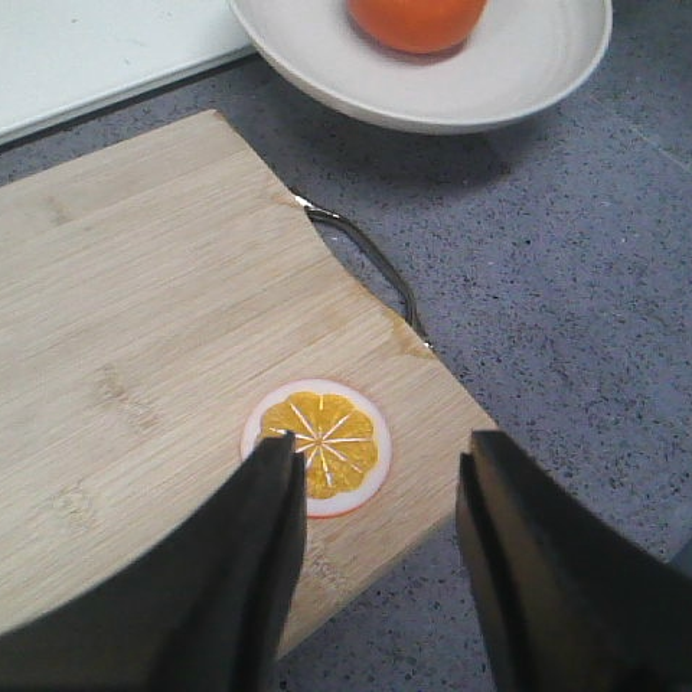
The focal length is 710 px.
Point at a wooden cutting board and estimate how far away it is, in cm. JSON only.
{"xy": [117, 299], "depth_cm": 30.6}
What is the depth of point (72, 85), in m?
0.389
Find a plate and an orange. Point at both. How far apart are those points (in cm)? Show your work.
Plate: at (531, 51), depth ≈ 41.8 cm
Orange: at (402, 25), depth ≈ 38.9 cm
Offset across the image ≈ 7.6 cm
Depth offset = 41.8 − 38.9 = 2.9 cm
Total distance = √(offset across the image² + depth offset²) = √(7.6² + 2.9²) = 8.1 cm
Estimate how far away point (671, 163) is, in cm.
42.4
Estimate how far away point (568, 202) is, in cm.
39.5
